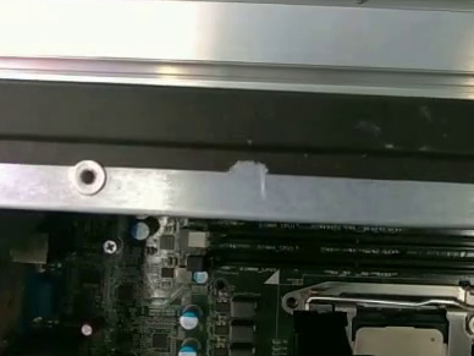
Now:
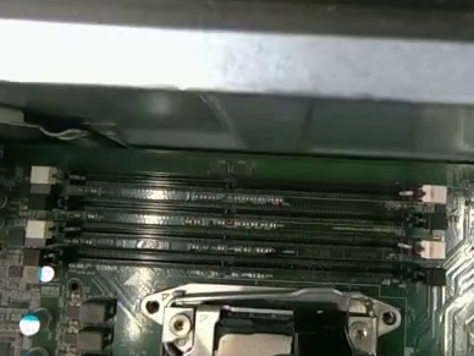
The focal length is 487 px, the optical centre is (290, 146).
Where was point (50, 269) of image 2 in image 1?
[205, 273]
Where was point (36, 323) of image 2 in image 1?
[194, 319]
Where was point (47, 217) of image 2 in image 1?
[203, 227]
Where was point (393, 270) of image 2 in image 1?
out of view
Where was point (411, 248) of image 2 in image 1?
out of view
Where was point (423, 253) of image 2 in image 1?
out of view
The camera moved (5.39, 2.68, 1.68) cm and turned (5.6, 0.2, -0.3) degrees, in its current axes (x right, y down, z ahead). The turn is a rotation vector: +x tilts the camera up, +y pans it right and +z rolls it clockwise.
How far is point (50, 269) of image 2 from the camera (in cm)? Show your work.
In image 1: (205, 273)
Lens distortion: small
Without the rotation = (205, 273) rotated by (-5.6, -0.2, 0.3) degrees = (200, 325)
Shift in x = 200 - 50 = 150 px
Pixels from centre = 200 - 290 = -90 px
Depth = (focal length * move right - pixels from centre * move ahead) / shift = (487 * 5.39 - (-90) * 1.68) / 150 = (2624.93 - (-151.2)) / 150 = 2776.13 / 150 = 18.5 cm
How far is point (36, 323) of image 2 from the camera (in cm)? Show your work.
In image 1: (194, 319)
Lens distortion: small
Without the rotation = (194, 319) rotated by (-5.6, -0.2, 0.3) degrees = (187, 374)
Shift in x = 187 - 36 = 151 px
Pixels from centre = 187 - 290 = -103 px
Depth = (focal length * move right - pixels from centre * move ahead) / shift = (487 * 5.39 - (-103) * 1.68) / 151 = (2624.93 - (-173.04)) / 151 = 2797.97 / 151 = 18.5 cm
